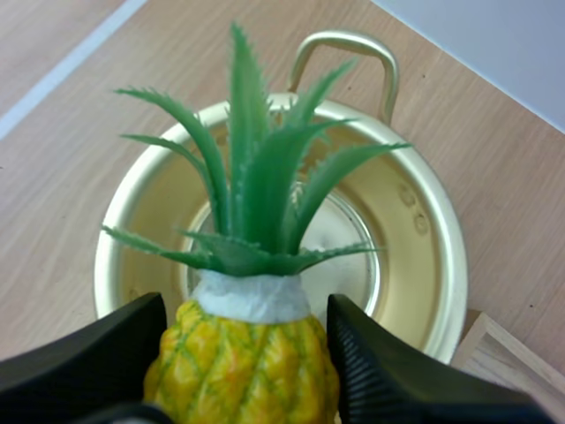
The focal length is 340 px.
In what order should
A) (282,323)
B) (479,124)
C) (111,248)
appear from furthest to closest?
1. (479,124)
2. (111,248)
3. (282,323)

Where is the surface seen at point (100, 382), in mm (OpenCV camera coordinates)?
(-45, 41, 83)

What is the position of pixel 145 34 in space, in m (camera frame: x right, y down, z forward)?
(-0.104, -0.135, 0.252)

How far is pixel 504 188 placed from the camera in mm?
231

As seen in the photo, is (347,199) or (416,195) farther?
(347,199)

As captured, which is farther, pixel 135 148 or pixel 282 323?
pixel 135 148

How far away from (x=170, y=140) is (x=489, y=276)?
0.21 meters

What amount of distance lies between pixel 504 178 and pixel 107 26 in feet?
1.01

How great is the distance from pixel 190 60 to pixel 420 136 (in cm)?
17.4

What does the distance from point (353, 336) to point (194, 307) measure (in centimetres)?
4.5

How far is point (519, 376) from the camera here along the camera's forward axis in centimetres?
19.9

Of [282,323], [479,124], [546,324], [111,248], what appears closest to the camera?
[282,323]

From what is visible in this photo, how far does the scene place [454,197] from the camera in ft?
0.75

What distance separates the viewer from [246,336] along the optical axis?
88 mm

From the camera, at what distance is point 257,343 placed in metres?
0.09

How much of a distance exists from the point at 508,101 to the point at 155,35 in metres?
0.26

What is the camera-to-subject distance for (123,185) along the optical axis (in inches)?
6.05

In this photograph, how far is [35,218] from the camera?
224mm

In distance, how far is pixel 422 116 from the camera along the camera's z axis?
241 mm

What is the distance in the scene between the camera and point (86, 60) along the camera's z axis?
247 mm

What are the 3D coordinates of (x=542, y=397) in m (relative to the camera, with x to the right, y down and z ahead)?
(0.149, 0.106, 0.197)

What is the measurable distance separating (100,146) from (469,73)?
26.8cm

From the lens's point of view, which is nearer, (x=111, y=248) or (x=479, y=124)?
(x=111, y=248)
